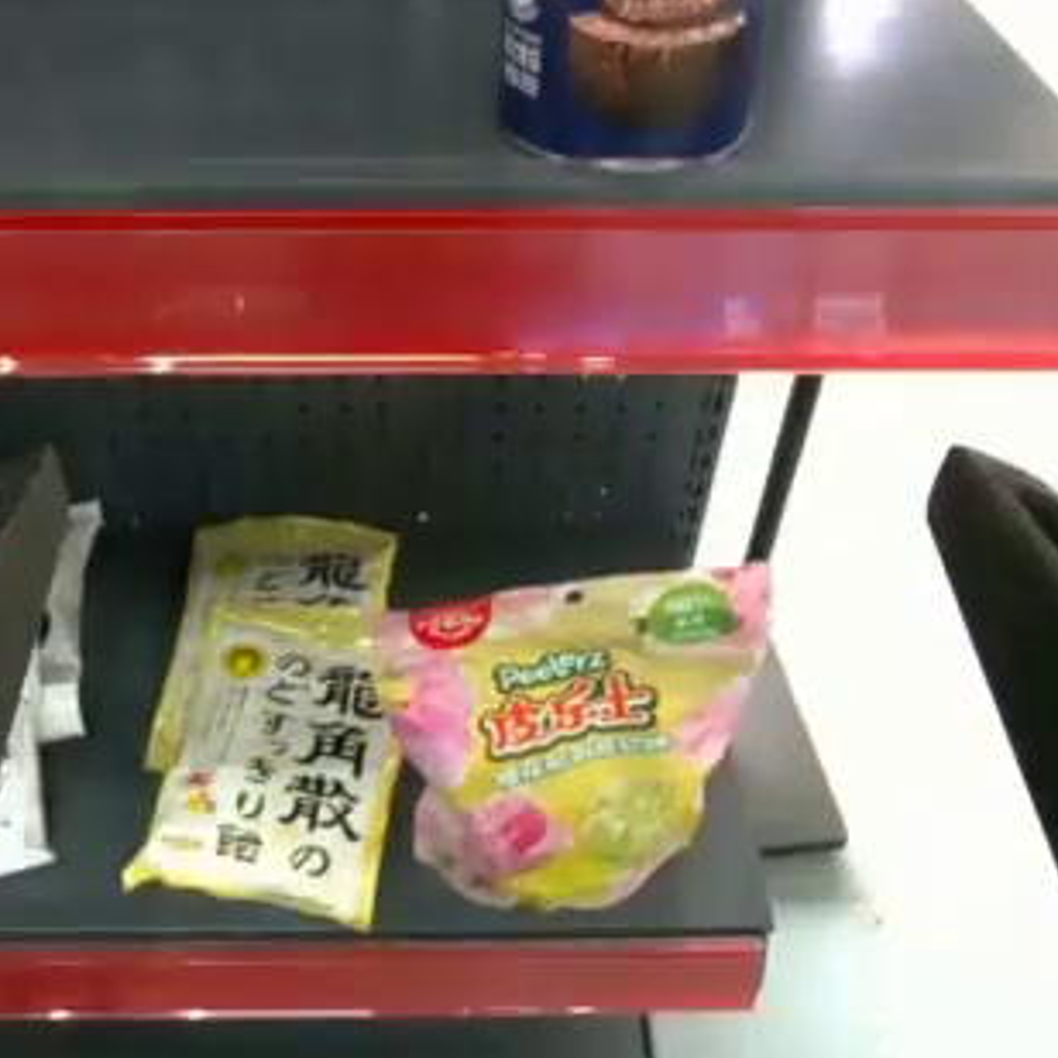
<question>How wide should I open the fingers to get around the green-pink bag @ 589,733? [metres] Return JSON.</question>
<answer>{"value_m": 0.156}</answer>
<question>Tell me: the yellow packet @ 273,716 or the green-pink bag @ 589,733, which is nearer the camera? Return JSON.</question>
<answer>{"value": "green-pink bag"}</answer>
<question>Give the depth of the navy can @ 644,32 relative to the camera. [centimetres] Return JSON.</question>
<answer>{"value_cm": 25.5}</answer>
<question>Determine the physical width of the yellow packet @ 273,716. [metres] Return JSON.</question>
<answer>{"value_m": 0.119}</answer>
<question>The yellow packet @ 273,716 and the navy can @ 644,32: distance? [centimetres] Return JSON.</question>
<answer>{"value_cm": 47.5}</answer>
